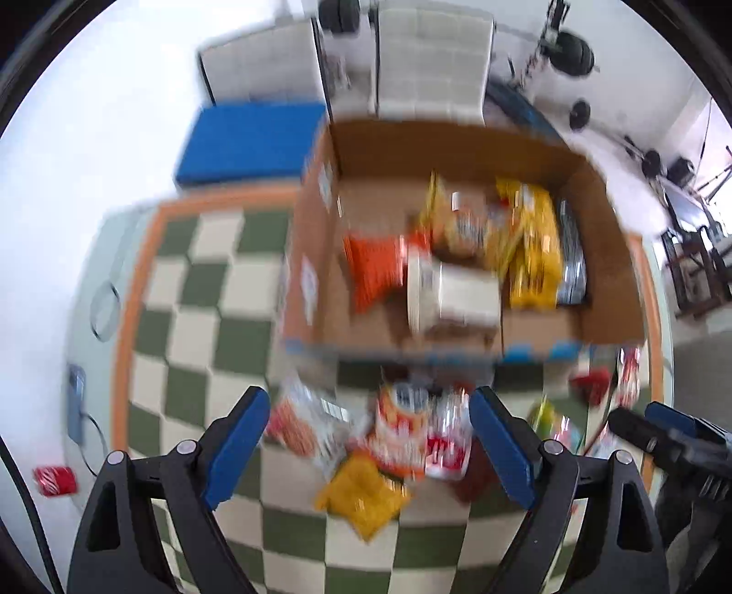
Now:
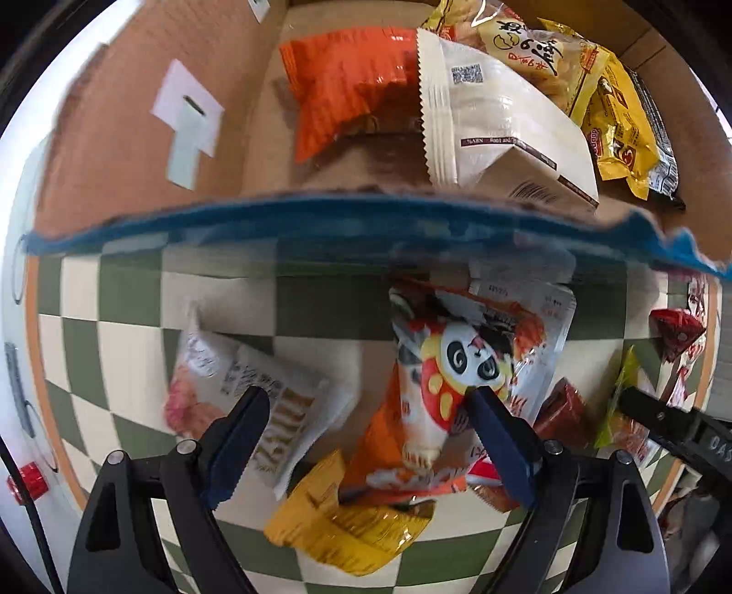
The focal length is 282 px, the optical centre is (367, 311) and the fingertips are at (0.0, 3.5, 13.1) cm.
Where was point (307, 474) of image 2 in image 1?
[343, 465]
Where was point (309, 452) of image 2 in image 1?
[345, 453]
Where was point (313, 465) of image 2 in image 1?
[347, 460]
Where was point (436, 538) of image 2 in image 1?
[420, 519]
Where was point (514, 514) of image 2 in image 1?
[476, 508]
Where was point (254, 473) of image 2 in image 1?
[320, 463]
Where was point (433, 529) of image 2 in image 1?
[417, 510]
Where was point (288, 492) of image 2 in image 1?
[332, 477]
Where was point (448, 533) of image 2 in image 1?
[428, 515]
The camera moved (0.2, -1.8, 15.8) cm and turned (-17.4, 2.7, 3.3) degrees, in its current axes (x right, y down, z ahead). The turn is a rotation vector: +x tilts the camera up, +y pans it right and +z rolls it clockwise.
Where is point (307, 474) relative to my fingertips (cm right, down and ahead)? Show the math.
Same point in image 1: (343, 465)
Lens distortion: large, but it has little effect on this depth
Corrected for the turn = (343, 465) rotated by (17.4, -2.7, -3.3) degrees = (338, 369)
Parallax in y = 369 − 474 = -105 px
Pixels from centre = 369 − 311 = 58 px
Depth = (focal length × move down − pixels from centre × move ahead) / parallax = (282 × (-1.8) − 58 × 15.8) / (-105) = (-507.6 − 916.4) / (-105) = -1424 / (-105) = 13.6 cm
Right of the camera ≈ -3.3 cm
Down from the camera ≈ 9.2 cm
From the fingertips = (right, down, depth) − fingertips = (-3.3, 9.2, 13.6) − (0.0, 3.5, 13.1) = (-3.3, 5.7, 0.5) cm
Is that point where the fingertips would close? no
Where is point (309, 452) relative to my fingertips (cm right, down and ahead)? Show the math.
Same point in image 1: (345, 453)
Lens distortion: large, but it has little effect on this depth
Corrected for the turn = (345, 453) rotated by (17.4, -2.7, -3.3) degrees = (339, 359)
Parallax in y = 359 − 452 = -93 px
Pixels from centre = 359 − 311 = 48 px
Depth = (focal length × move down − pixels from centre × move ahead) / parallax = (282 × (-1.8) − 48 × 15.8) / (-93) = (-507.6 − 758.4) / (-93) = -1266 / (-93) = 13.6 cm
Right of the camera ≈ -3.1 cm
Down from the camera ≈ 7.6 cm
From the fingertips = (right, down, depth) − fingertips = (-3.1, 7.6, 13.6) − (0.0, 3.5, 13.1) = (-3.1, 4.1, 0.5) cm
Is that point where the fingertips would close? no
